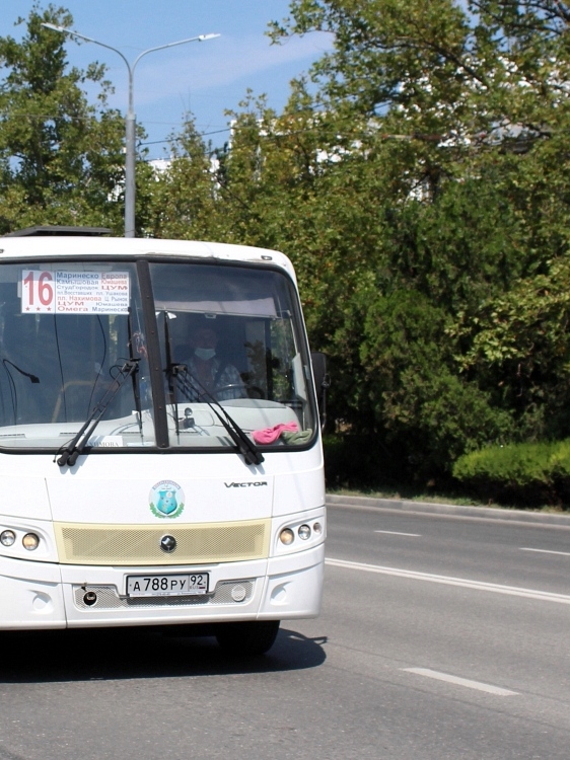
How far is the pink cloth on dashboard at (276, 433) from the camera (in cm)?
807.0
